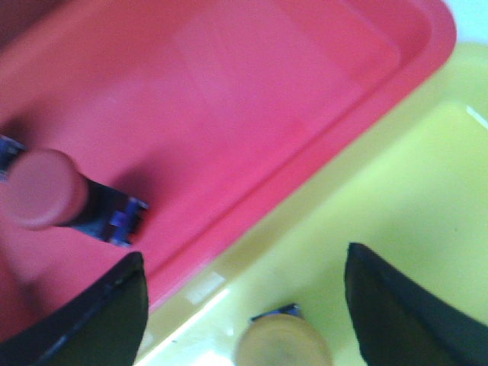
jaws-to-red button at column 42, row 190 translation (meters)	0.09 to the left, then 0.00 up, then 0.06 forward
jaws-to-red tray at column 252, row 91 translation (meters)	0.00 to the right, then 0.03 up, then 0.16 forward
jaws-to-yellow button at column 282, row 344 translation (meters)	0.01 to the right, then 0.04 down, then 0.01 forward
the yellow tray at column 412, row 191 depth along approach from the fingertips (meters)	0.11
sideways move to the yellow tray at column 412, row 191 (meters)	0.10 to the right
